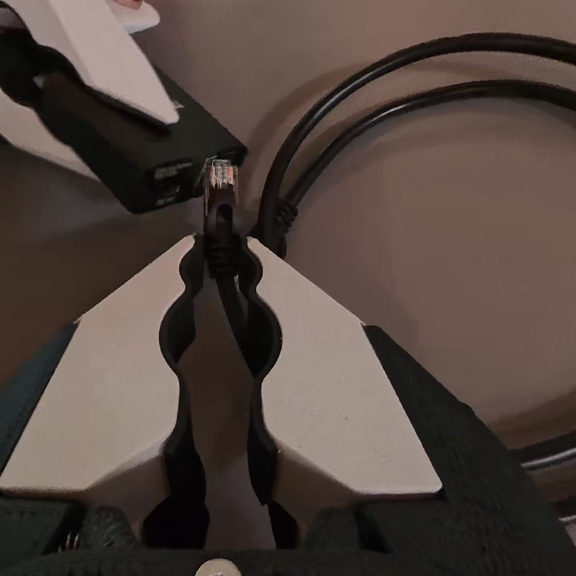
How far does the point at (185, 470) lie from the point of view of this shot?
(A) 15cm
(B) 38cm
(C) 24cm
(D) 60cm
A
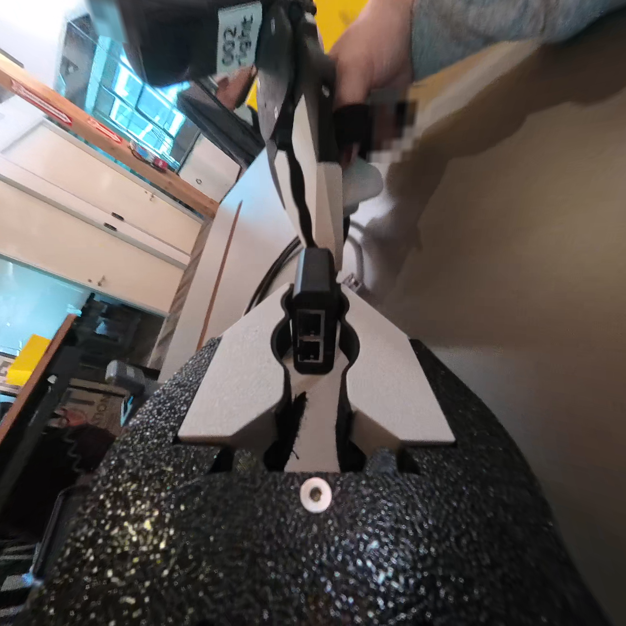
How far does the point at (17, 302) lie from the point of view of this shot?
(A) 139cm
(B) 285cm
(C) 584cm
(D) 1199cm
B
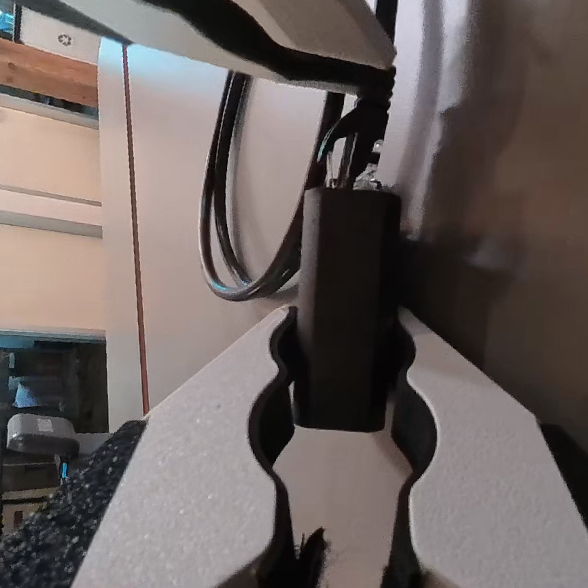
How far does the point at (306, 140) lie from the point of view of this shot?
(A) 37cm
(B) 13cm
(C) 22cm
C
